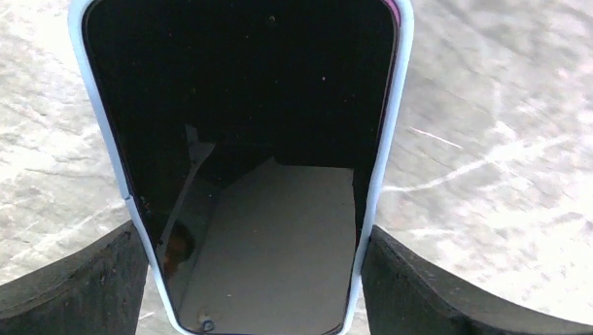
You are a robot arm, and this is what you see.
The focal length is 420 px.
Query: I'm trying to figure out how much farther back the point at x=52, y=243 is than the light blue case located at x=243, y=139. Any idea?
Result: 8.7 centimetres.
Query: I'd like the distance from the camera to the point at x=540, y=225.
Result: 24.0 centimetres.
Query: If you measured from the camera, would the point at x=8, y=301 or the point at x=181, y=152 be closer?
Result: The point at x=8, y=301.
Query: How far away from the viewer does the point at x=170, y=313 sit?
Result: 16.0 centimetres.
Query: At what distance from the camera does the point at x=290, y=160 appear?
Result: 11.6 centimetres.
